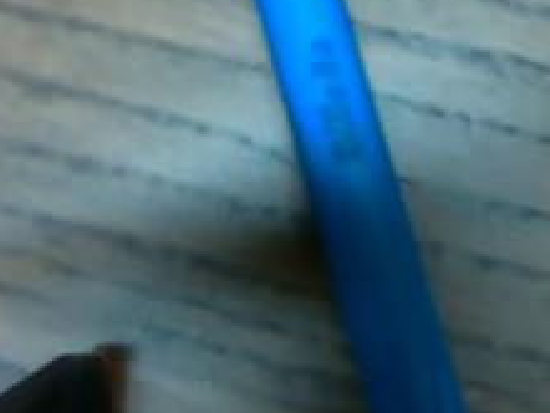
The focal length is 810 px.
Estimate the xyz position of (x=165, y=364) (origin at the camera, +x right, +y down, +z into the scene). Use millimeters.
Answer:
(-13, 20, 108)

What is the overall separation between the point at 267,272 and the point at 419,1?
0.04 meters

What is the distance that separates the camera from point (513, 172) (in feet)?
0.35

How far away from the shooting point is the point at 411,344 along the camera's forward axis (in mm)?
87

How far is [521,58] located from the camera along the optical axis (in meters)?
0.11

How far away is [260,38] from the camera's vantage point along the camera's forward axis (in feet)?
0.36

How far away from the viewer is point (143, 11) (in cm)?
11.1

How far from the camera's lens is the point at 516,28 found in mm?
107

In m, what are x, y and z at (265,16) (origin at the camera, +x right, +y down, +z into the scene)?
(-0.001, -0.023, 0.098)

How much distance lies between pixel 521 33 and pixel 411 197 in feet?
0.09

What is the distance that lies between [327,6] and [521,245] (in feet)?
0.13

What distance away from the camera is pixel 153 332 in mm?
108

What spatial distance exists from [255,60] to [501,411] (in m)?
0.06

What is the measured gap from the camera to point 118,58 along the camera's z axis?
4.35 inches

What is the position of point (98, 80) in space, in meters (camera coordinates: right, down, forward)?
(-0.023, -0.017, 0.110)

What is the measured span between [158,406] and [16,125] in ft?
0.13

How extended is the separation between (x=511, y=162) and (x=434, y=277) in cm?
1.9

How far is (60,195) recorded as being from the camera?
0.11m
